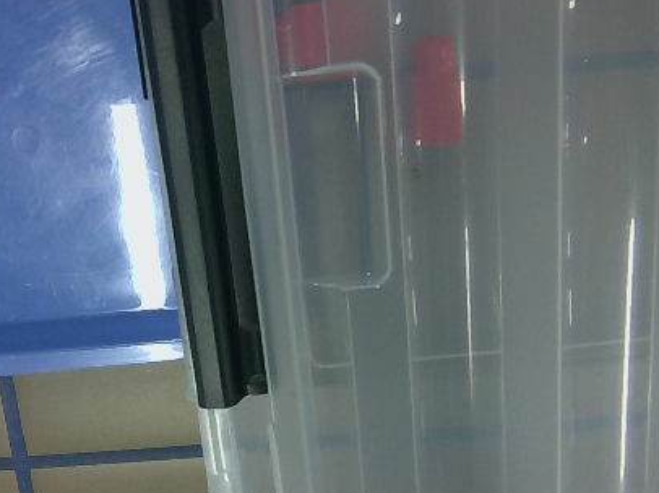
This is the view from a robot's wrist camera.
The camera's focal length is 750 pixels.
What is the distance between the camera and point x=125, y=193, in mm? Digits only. 450
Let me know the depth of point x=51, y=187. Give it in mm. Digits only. 446
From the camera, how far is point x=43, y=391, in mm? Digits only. 481
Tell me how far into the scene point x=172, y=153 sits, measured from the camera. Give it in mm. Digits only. 273
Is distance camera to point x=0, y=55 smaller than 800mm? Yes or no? yes
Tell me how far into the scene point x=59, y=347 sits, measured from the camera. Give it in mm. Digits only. 451
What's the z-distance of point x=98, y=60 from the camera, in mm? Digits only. 429
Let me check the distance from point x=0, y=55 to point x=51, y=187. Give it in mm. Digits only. 79
